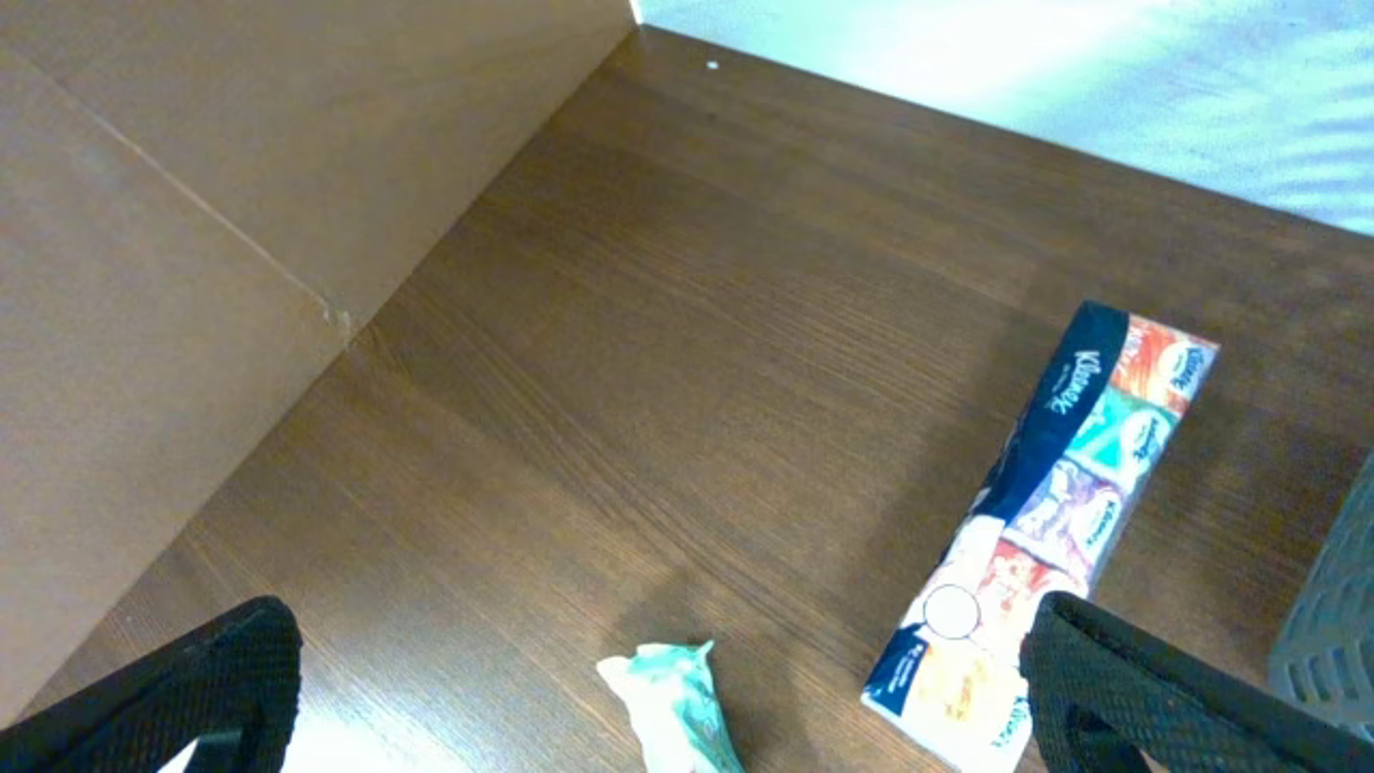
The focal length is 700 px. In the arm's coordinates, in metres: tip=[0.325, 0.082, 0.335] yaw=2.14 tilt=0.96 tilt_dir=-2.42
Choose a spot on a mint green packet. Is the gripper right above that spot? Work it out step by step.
Mint green packet: pixel (660, 683)
Where the gripper would land: (815, 725)
Offset right in the image ≈ -0.078 m
Offset up in the image ≈ 0.019 m
Image right, in the arm's axes = (cos(yaw), sin(yaw)) = (cos(2.14), sin(2.14)) = (-0.539, 0.842)
Image up, in the arm's axes = (-sin(yaw), cos(yaw)) = (-0.842, -0.539)
Move = offset right · image right + offset up · image up = -0.078 · (-0.539, 0.842) + 0.019 · (-0.842, -0.539) = (0.026, -0.076) m
New position = tip + move = (0.325, 0.082) + (0.026, -0.076) = (0.351, 0.006) m
Distance to move = √(0.026² + (-0.076)²) = 0.080 m
Lined up (within 0.02 m)? 0.080 ≥ 0.02, so no
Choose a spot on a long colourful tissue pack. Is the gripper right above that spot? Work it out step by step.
Long colourful tissue pack: pixel (1128, 368)
Where the gripper would land: (815, 725)
Offset right in the image ≈ 0.189 m
Offset up in the image ≈ 0.176 m
Image right, in the arm's axes = (cos(yaw), sin(yaw)) = (cos(2.14), sin(2.14)) = (-0.539, 0.842)
Image up, in the arm's axes = (-sin(yaw), cos(yaw)) = (-0.842, -0.539)
Move = offset right · image right + offset up · image up = 0.189 · (-0.539, 0.842) + 0.176 · (-0.842, -0.539) = (-0.250, 0.064) m
New position = tip + move = (0.325, 0.082) + (-0.250, 0.064) = (0.075, 0.146) m
Distance to move = √((-0.250)² + 0.064²) = 0.258 m
Lined up (within 0.02 m)? 0.258 ≥ 0.02, so no
